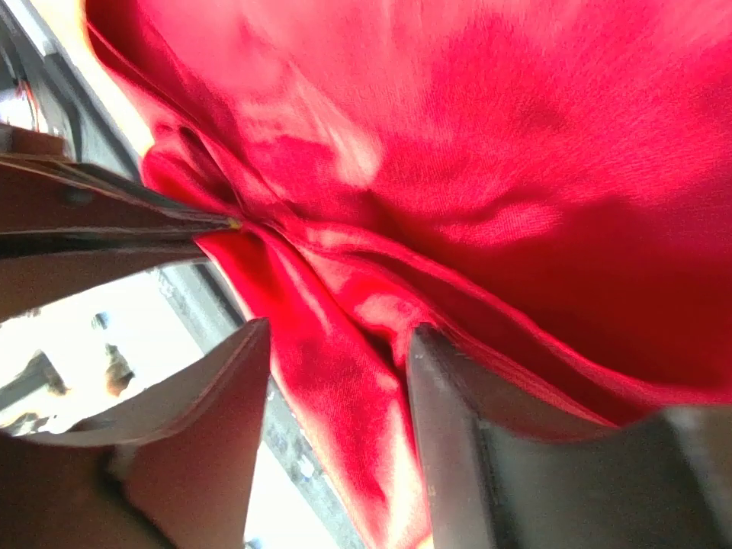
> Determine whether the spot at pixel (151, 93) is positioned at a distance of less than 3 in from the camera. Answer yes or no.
no
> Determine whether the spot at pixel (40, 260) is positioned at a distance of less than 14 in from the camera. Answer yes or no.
yes
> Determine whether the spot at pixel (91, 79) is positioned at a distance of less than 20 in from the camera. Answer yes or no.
yes
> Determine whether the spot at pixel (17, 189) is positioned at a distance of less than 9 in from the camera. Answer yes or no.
yes
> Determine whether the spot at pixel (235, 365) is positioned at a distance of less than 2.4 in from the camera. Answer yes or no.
no
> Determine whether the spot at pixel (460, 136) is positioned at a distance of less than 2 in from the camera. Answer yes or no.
no
